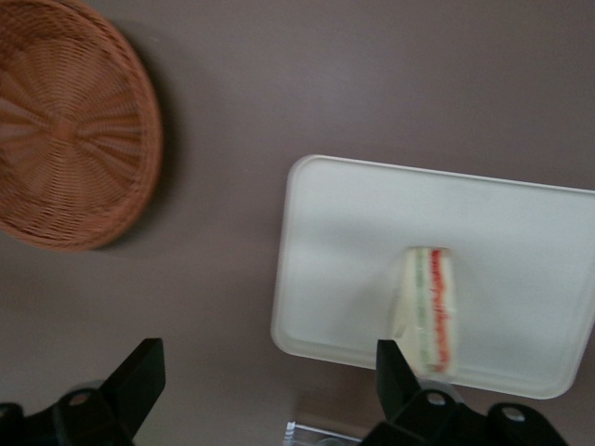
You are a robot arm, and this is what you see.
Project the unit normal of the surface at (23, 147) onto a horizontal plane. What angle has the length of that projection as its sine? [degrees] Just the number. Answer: 1
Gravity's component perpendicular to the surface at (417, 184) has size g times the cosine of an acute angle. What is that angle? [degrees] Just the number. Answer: 1
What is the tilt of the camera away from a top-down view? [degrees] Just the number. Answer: 15
